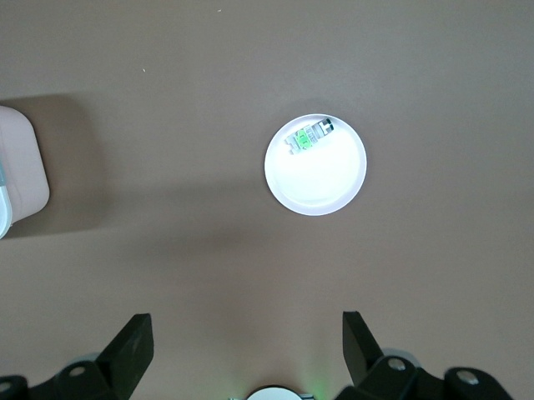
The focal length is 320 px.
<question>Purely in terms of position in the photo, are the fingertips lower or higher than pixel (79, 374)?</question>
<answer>Higher.</answer>
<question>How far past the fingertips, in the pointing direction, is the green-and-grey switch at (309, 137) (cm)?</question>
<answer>41.5 cm.</answer>
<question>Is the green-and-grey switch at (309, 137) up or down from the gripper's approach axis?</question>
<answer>Up.</answer>
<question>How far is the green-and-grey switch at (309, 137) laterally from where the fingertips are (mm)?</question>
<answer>Right by 85 mm.</answer>
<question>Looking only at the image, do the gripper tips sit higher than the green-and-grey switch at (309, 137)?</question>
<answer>No.</answer>
